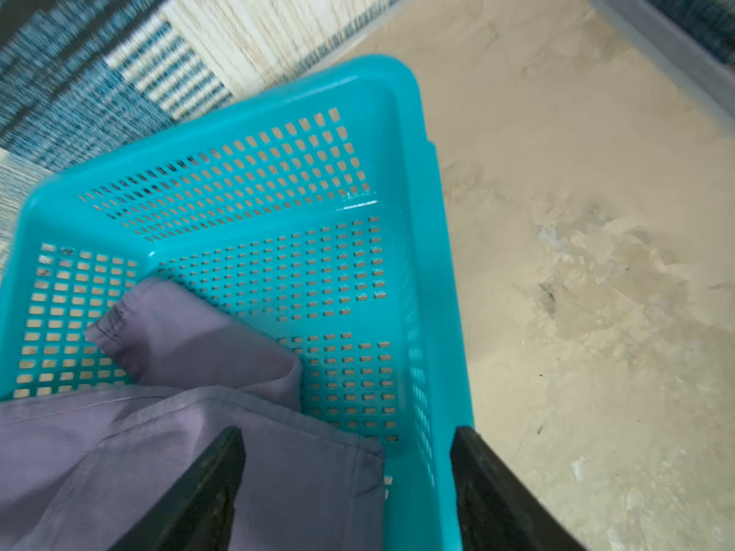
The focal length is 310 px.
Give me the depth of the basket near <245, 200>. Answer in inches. about 10.5 inches
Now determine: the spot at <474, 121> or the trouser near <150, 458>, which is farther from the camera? the spot at <474, 121>
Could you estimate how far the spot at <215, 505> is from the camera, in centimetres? about 7.5 centimetres
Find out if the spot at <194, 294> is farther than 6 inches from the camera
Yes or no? yes
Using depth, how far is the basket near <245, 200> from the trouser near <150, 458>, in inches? about 7.5 inches
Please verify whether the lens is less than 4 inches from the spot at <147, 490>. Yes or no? no
